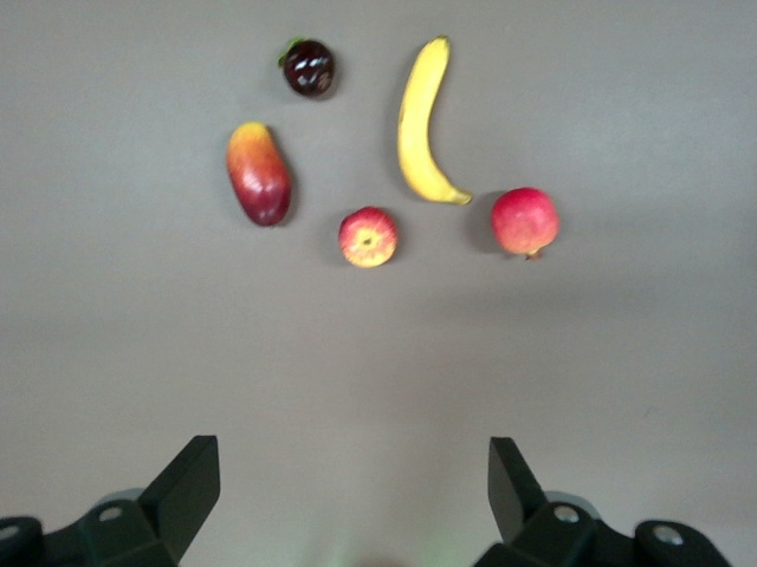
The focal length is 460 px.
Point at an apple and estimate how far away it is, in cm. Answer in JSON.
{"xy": [368, 236], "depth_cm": 53.0}
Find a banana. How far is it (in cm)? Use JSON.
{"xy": [416, 124], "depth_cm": 52.6}
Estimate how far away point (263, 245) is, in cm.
59.7
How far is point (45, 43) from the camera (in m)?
0.546
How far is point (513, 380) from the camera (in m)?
0.632
